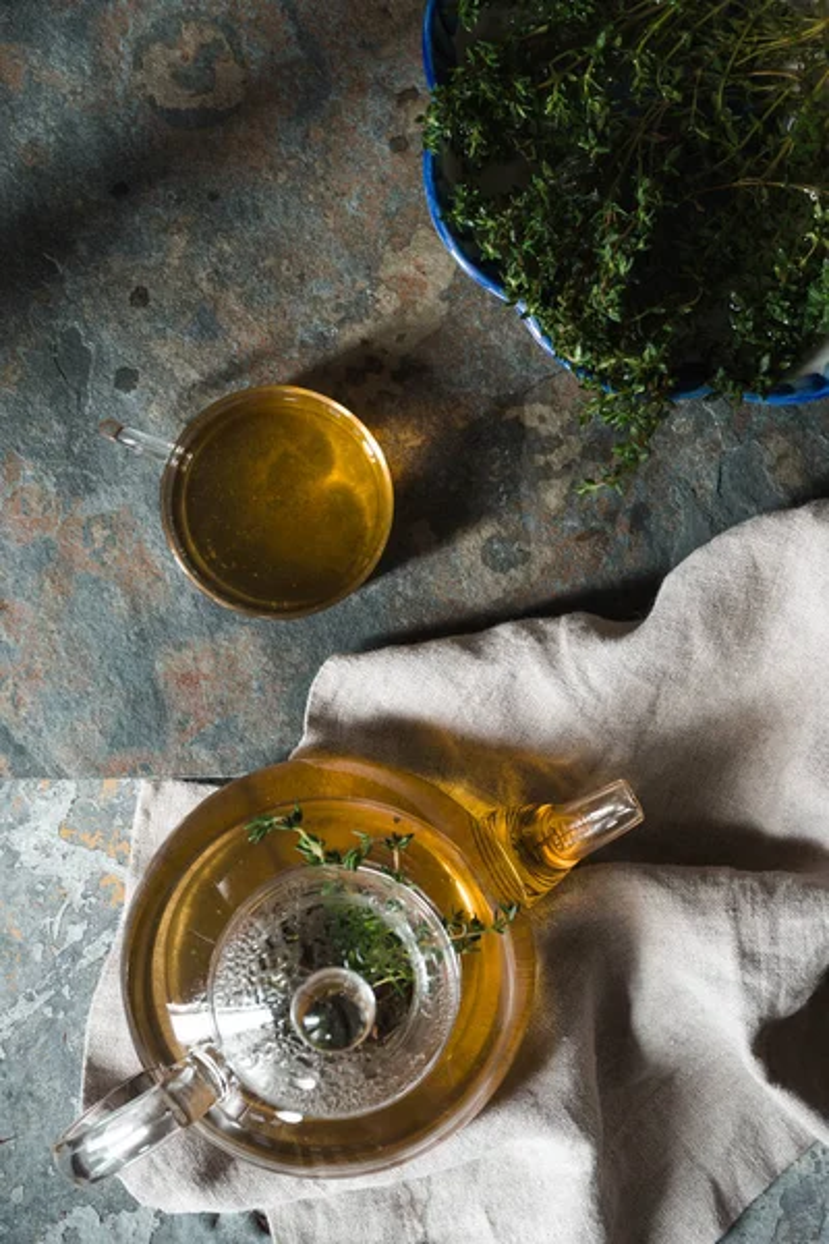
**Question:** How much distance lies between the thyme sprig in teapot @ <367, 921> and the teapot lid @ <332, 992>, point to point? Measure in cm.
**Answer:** roughly 2.4 cm

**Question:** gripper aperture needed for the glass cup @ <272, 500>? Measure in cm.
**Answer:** roughly 8.0 cm

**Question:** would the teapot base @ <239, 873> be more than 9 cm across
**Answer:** yes

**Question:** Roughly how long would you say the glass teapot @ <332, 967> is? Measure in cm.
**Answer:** roughly 21.5 cm

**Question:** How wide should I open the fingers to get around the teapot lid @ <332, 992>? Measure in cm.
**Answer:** roughly 8.1 cm

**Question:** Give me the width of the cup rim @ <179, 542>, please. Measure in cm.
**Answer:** roughly 8.0 cm

